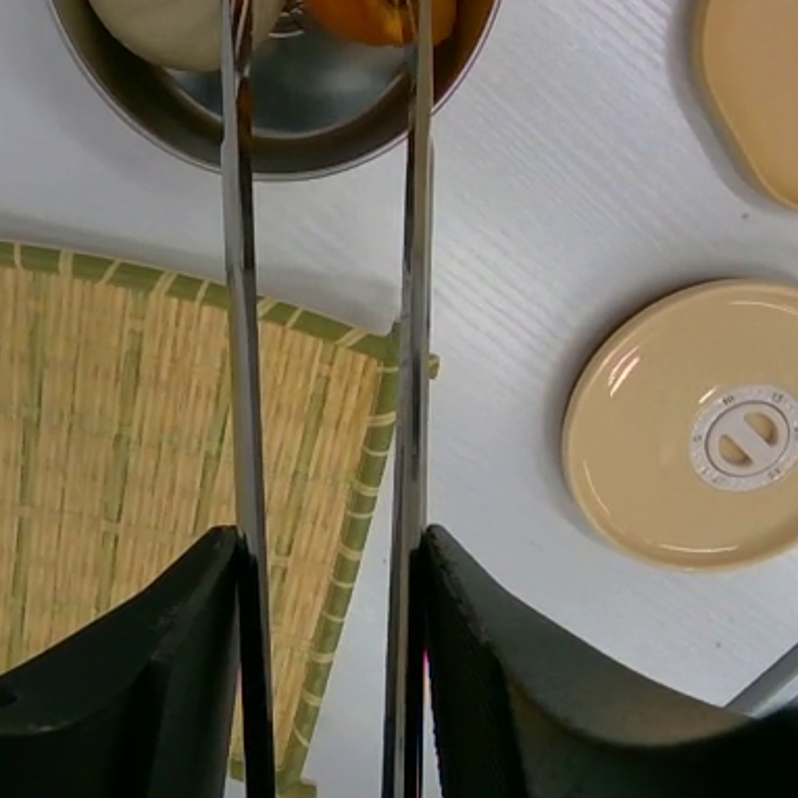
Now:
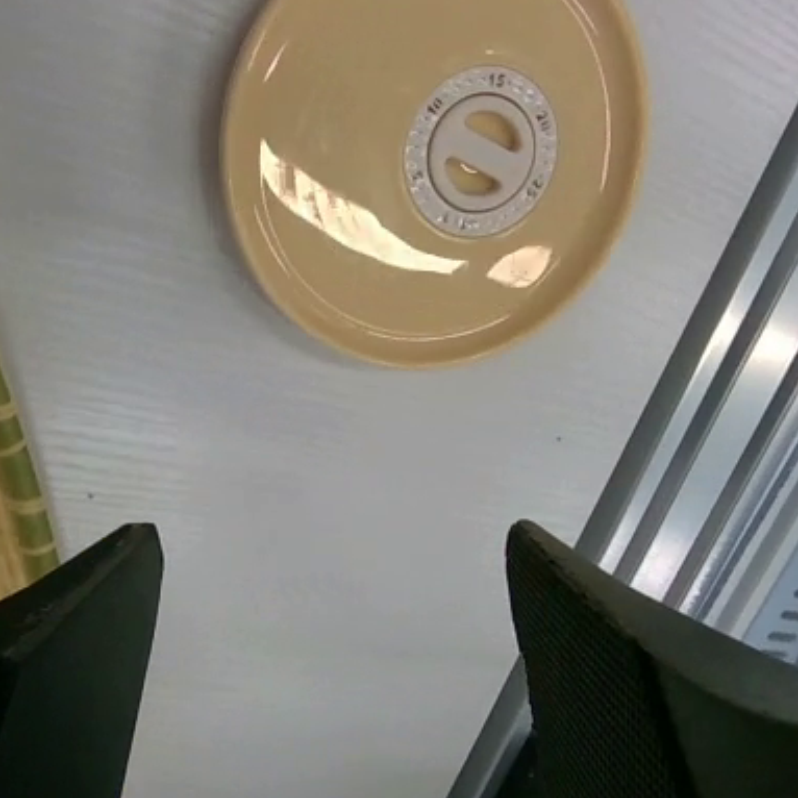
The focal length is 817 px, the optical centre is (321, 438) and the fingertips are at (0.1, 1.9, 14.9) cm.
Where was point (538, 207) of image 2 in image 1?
[773, 485]
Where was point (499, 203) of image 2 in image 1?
[747, 473]
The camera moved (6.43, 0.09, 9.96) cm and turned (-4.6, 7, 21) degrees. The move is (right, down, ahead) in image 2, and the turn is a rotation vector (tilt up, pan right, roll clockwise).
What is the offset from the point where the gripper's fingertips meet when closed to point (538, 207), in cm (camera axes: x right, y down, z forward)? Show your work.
In image 1: (773, 485)
Lens distortion: small
With the camera's turn undone = (773, 485) rotated by (4.6, -7, -21) degrees = (631, 281)
Shift in x = 631 - 538 = 93 px
Pixels from centre = 631 - 321 = 310 px
Depth = (focal length × move right - pixels from centre × move ahead) / shift = (817 × 6.43 - 310 × 9.96) / 93 = (5253.31 - 3087.6) / 93 = 2165.71 / 93 = 23.3 cm
Right of the camera = (x - centre x) × depth / focal length = (538 - 321) × 23.3 / 817 = 6.2 cm
Down from the camera = (y - centre y) × depth / focal length = (207 - 438) × 23.3 / 817 = -6.6 cm
From the fingertips = (right, down, depth) - fingertips = (6.2, -6.6, 23.3) - (0.1, 1.9, 14.9) = (6.1, -8.5, 8.4) cm
Between the fingers? no
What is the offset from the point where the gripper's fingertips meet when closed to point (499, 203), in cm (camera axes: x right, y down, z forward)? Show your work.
In image 1: (747, 473)
Lens distortion: small
With the camera's turn undone = (747, 473) rotated by (4.6, -7, -21) degrees = (605, 278)
Shift in x = 605 - 499 = 106 px
Pixels from centre = 605 - 321 = 284 px
Depth = (focal length × move right - pixels from centre × move ahead) / shift = (817 × 6.43 - 284 × 9.96) / 106 = (5253.31 - 2828.64) / 106 = 2424.67 / 106 = 22.9 cm
Right of the camera = (x - centre x) × depth / focal length = (499 - 321) × 22.9 / 817 = 5.0 cm
Down from the camera = (y - centre y) × depth / focal length = (203 - 438) × 22.9 / 817 = -6.6 cm
From the fingertips = (right, down, depth) - fingertips = (5.0, -6.6, 22.9) - (0.1, 1.9, 14.9) = (4.9, -8.5, 8.0) cm
Between the fingers? no
